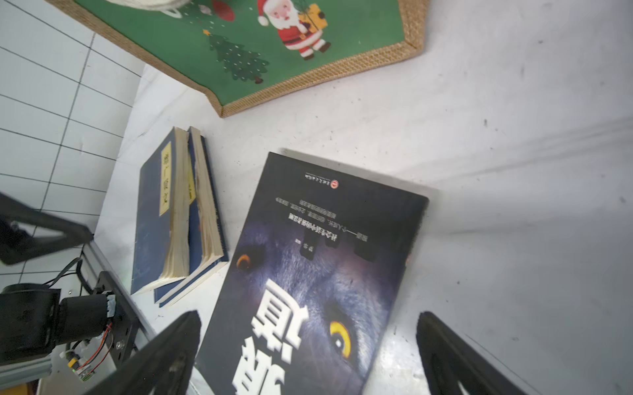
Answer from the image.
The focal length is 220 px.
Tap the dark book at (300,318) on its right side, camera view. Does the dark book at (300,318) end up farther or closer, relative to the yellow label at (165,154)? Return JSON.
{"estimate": "closer"}
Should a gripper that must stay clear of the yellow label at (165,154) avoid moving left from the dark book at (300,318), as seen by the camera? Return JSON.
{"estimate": "yes"}
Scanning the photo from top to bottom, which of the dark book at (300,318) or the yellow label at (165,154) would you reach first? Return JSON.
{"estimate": "the yellow label"}
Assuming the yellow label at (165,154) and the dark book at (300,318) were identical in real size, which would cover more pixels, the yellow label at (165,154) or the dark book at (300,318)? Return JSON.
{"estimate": "the dark book"}
